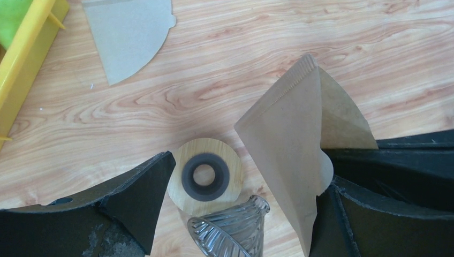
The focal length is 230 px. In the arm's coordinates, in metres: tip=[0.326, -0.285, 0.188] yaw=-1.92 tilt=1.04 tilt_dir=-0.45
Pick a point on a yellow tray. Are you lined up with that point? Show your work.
Yellow tray: pixel (22, 59)
Going straight down, the gripper lands at: (206, 160)
Offset right in the image ≈ -0.197 m
Offset up in the image ≈ 0.100 m
Image right, in the arm's axes = (cos(yaw), sin(yaw)) = (cos(-1.92), sin(-1.92)) = (-0.342, -0.940)
Image up, in the arm's axes = (-sin(yaw), cos(yaw)) = (0.940, -0.342)
Move = offset right * image right + offset up * image up = -0.197 * (-0.342, -0.940) + 0.100 * (0.940, -0.342) = (0.161, 0.151) m
New position = tip + move = (0.326, -0.285) + (0.161, 0.151) = (0.487, -0.134) m
Length of the move = sqrt(0.161^2 + 0.151^2) = 0.221 m
Lined up (within 0.02 m)? 0.221 >= 0.02, so no
